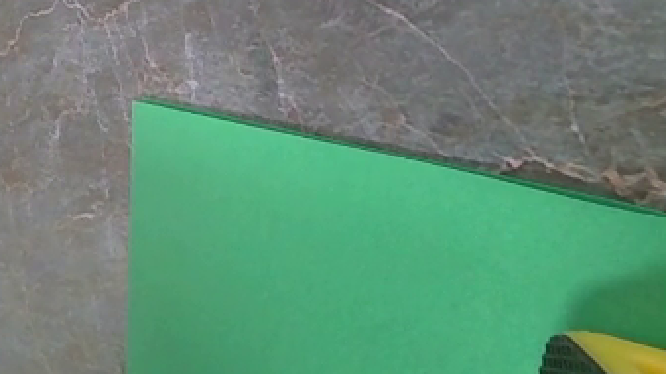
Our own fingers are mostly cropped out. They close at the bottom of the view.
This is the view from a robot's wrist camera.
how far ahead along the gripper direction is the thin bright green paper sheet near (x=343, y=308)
0.020 metres.

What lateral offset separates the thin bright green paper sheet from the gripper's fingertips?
Right 0.012 metres.

